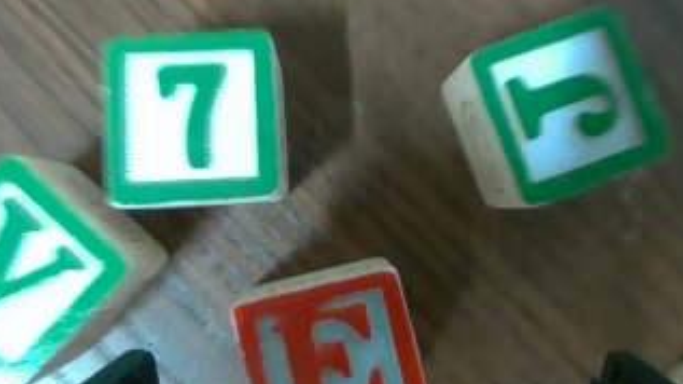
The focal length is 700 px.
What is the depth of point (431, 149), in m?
0.155
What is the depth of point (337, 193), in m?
0.153
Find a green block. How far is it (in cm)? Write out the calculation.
Position in the image: (546, 93)
Edge pixels: (523, 34), (585, 188)
Size in the image = sqrt((585 - 523)**2 + (188 - 34)**2) = 166 px
Actual size ~ 3.0 cm
Depth = focal length * actual size / size in the image = 700 * 3.0 / 166 = 12.7 cm
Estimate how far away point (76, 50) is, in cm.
15.2
